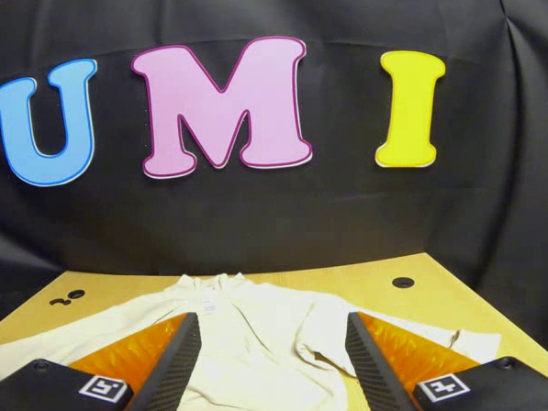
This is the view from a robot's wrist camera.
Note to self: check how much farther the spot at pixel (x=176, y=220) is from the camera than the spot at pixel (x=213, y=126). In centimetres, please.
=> 10.4
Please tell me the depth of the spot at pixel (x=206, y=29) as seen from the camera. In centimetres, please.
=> 49.5
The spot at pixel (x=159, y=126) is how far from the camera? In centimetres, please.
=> 54.9
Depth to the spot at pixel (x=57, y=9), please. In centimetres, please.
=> 39.5
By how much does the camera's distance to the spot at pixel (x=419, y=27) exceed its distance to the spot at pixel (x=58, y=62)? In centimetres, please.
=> 8.3
